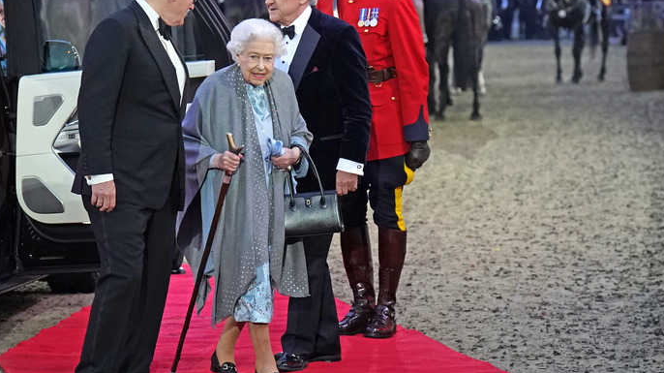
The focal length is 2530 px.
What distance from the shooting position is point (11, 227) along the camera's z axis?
12.7 m

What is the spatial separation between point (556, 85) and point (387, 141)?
33.5m

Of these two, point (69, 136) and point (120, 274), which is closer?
point (120, 274)

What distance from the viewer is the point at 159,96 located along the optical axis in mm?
9385

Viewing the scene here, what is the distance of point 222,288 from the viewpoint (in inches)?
407

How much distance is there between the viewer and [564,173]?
80.5 ft

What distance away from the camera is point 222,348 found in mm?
10783

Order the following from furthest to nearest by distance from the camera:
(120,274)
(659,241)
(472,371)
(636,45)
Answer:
1. (636,45)
2. (659,241)
3. (472,371)
4. (120,274)

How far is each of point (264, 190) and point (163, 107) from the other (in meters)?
1.04

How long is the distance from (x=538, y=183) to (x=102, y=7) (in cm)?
1057

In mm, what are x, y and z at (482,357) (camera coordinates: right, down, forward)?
(717, 812, 12038)

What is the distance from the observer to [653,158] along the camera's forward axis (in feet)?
86.2

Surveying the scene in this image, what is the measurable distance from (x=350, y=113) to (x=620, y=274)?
509 cm

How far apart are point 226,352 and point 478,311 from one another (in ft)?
11.6

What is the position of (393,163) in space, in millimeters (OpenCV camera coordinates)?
(305, -115, 12554)

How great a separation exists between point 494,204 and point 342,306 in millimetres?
7354

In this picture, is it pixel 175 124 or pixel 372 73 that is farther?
pixel 372 73

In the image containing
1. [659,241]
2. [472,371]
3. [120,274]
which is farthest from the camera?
[659,241]

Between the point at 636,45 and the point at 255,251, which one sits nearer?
the point at 255,251

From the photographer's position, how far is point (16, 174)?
39.2 feet

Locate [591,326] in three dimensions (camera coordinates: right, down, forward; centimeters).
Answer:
(136, 73, 1321)

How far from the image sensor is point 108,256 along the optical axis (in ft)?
30.9

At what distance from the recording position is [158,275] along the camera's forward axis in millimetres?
9838
